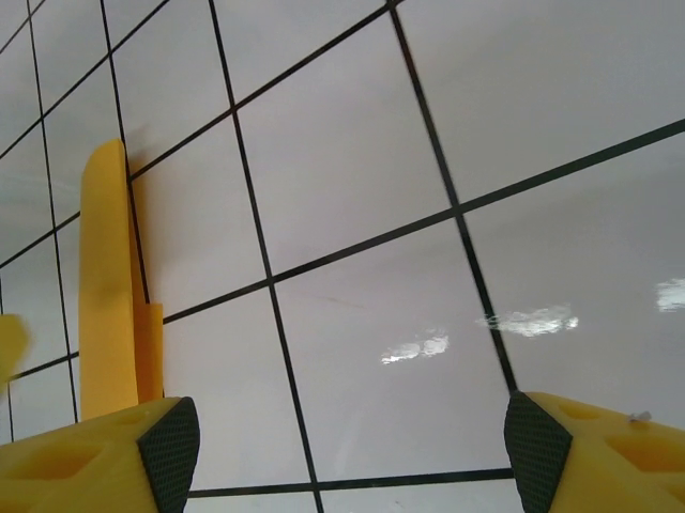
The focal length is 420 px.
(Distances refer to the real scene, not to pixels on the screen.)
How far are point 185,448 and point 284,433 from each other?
0.127m

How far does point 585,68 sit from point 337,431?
17.6cm

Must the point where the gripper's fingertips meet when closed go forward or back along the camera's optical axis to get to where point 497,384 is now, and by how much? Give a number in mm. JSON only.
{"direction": "forward", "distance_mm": 65}

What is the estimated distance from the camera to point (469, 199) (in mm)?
167

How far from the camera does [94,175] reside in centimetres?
28.7

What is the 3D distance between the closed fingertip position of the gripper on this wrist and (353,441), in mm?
105

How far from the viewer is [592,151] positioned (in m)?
0.146

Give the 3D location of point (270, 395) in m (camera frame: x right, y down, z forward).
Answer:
(-0.036, 0.068, 0.212)

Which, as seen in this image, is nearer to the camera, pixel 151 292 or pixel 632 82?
pixel 632 82

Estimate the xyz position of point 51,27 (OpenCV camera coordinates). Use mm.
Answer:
(-240, -194, 347)

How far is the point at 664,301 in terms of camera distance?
0.134 meters

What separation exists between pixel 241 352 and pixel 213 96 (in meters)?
0.147

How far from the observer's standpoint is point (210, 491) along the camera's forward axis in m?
0.230

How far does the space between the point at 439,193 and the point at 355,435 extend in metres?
0.111

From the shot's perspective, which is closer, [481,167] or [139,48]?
[481,167]

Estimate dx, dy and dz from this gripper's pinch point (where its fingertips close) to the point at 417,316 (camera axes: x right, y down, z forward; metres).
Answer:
(0.029, -0.011, 0.082)

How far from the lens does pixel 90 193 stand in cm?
29.0

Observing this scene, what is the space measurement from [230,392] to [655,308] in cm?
19.3

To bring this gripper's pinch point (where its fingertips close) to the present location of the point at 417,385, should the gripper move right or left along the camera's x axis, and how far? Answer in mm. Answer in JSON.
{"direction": "right", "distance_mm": 29}

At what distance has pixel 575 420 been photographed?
7.4 cm

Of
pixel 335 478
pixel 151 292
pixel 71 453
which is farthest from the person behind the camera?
pixel 151 292

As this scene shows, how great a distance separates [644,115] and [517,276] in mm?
67

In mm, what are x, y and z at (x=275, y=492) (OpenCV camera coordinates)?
(-33, 115, 208)

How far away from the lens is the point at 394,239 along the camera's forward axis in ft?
0.598

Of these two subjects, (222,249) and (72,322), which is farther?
(72,322)

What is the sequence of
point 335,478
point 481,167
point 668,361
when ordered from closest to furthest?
point 668,361
point 481,167
point 335,478

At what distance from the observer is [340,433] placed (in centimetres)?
19.1
